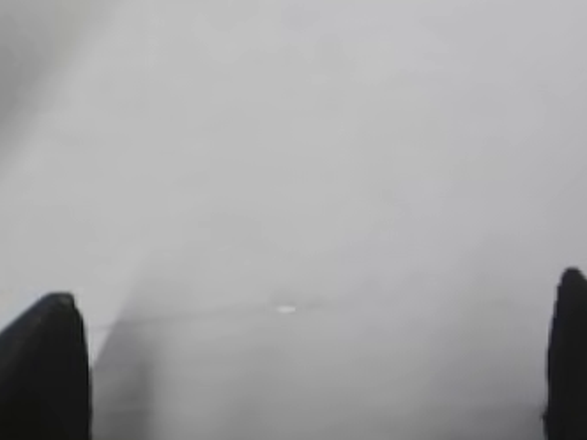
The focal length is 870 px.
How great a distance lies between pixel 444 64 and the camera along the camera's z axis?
0.518ft

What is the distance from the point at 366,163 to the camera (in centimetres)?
14.6

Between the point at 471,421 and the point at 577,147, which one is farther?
the point at 577,147

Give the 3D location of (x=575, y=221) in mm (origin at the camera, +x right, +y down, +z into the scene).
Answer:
(44, 0, 133)

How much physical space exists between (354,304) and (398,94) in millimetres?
45

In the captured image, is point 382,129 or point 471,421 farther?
point 382,129

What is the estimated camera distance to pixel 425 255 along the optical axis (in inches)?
5.23

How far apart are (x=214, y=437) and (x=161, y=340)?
1.8 centimetres

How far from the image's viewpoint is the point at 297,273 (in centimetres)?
13.4

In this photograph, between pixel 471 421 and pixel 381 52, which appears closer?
pixel 471 421

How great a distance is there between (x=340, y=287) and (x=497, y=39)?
0.061 metres

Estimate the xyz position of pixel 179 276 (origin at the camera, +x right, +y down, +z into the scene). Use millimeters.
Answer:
(-18, 9, 137)

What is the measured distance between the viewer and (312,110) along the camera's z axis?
0.509ft

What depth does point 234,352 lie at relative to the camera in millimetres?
127

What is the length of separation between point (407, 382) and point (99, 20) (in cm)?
10.0

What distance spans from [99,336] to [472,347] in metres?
0.055

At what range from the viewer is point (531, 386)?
0.119 metres

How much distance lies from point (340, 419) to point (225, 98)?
0.219 ft

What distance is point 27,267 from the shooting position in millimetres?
143

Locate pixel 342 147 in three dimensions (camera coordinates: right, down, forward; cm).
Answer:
(0.8, -1.3, 14.9)

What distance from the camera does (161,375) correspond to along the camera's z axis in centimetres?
12.6
